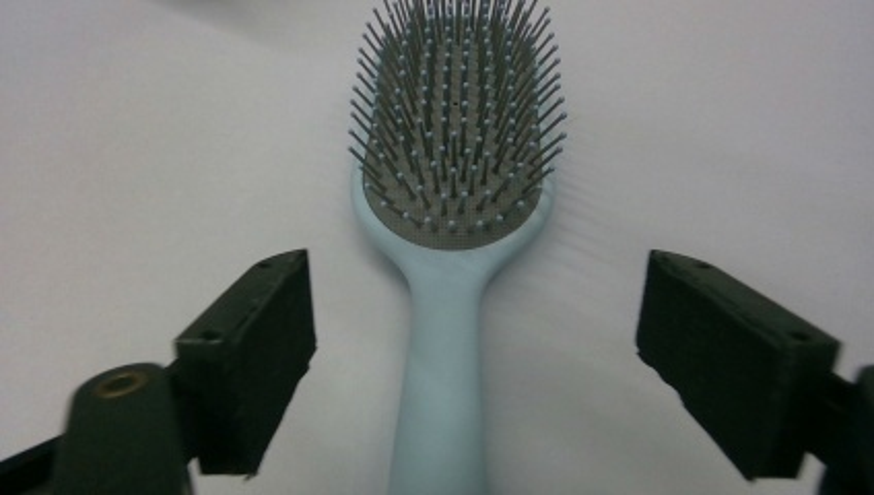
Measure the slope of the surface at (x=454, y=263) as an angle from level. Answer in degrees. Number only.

3

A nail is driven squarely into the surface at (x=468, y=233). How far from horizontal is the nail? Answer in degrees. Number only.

66

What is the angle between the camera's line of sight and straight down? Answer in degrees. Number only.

24

